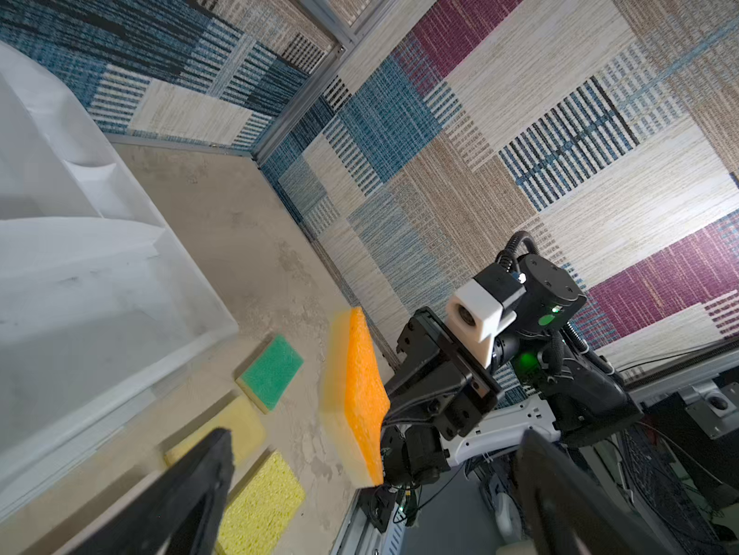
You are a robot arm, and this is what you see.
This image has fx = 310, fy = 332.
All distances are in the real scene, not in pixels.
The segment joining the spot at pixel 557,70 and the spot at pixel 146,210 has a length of 76 centimetres.
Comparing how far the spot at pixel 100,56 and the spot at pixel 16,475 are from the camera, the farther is the spot at pixel 100,56.
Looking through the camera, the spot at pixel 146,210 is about 26 centimetres away.
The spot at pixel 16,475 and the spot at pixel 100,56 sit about 56 centimetres from each other.
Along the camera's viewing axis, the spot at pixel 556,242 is 71 centimetres out.
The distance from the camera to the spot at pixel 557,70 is 62 centimetres.
